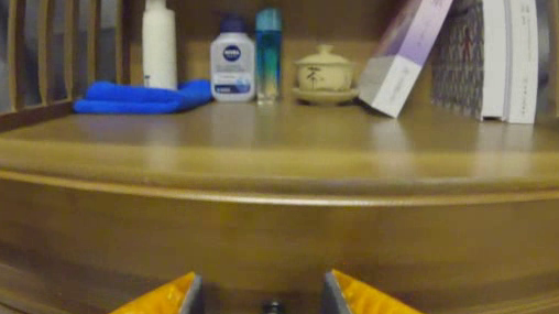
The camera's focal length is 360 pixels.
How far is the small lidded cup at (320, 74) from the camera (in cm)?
44.5
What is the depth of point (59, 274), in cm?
17.3
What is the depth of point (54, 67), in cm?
35.0
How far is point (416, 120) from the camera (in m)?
0.320
